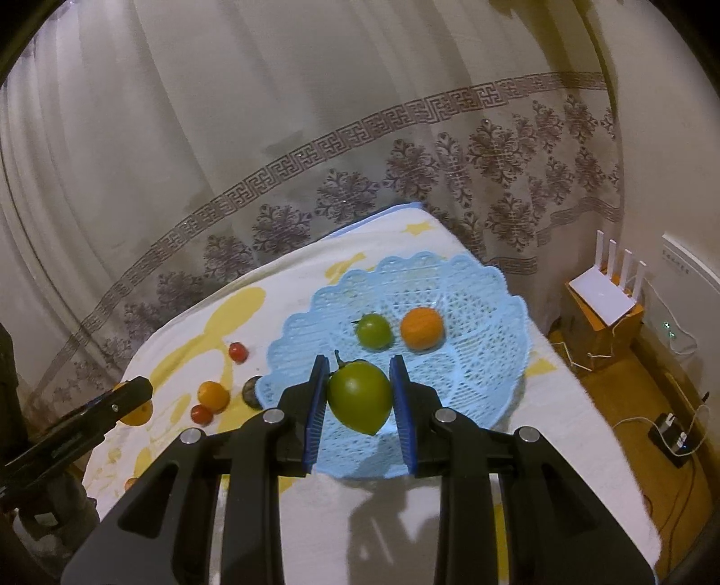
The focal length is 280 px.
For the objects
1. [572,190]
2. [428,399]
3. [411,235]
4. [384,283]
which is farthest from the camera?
[572,190]

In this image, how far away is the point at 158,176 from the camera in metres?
0.443

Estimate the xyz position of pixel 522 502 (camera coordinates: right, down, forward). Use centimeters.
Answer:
(4.1, 5.2, 4.5)

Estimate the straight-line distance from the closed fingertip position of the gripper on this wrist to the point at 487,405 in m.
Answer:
0.090

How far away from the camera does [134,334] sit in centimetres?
61.5

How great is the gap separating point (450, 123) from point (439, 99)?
1.90 inches

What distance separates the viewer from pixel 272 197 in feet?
1.740

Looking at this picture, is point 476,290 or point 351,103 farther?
point 351,103

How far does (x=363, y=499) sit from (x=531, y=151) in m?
0.728

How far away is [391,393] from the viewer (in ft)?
0.375

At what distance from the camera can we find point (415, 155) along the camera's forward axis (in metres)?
0.519

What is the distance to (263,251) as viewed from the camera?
1.965ft

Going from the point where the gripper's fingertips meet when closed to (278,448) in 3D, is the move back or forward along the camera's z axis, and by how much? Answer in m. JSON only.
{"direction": "back", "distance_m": 0.060}

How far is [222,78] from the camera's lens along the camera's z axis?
366mm

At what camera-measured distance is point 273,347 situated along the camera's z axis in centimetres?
24.5

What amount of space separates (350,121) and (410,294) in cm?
38.7

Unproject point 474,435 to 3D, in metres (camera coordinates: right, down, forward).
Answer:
(0.034, 0.041, 0.067)

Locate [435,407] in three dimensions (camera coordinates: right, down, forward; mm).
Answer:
(26, 38, 85)

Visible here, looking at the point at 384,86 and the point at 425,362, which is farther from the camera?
the point at 384,86

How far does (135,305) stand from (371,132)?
2.483ft

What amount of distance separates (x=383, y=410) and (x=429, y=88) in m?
0.485

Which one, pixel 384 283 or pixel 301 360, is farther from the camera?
pixel 384 283

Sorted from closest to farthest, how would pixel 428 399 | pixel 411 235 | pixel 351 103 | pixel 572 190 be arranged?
pixel 428 399, pixel 411 235, pixel 351 103, pixel 572 190

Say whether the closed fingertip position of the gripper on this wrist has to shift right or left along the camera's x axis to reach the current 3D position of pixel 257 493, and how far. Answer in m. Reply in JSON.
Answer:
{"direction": "left", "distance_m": 0.024}

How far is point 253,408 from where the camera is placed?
0.279 metres

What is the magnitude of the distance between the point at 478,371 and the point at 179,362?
1.596 feet

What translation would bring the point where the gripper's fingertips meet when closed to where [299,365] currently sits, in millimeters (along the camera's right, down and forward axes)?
(-55, 29, 119)
